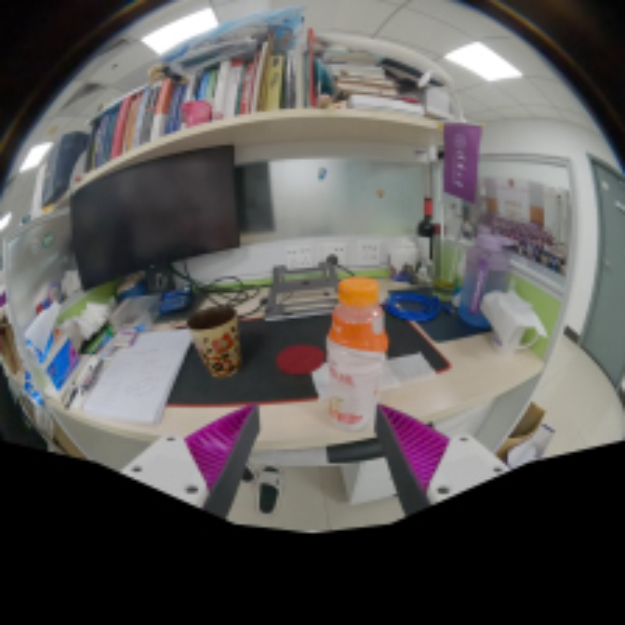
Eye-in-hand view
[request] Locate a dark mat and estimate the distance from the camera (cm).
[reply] (260, 361), 43.3 cm
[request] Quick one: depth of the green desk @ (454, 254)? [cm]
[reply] The camera can't see the green desk from here.
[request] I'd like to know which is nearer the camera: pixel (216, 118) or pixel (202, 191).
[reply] Pixel (216, 118), I think.
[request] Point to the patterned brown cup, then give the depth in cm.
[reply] (216, 341), 35.6 cm
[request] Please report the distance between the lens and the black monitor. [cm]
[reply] Looks like 52.1 cm.
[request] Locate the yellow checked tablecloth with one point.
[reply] I can't answer that: there isn't a yellow checked tablecloth in the photo.
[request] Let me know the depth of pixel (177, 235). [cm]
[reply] The depth is 57.4 cm.
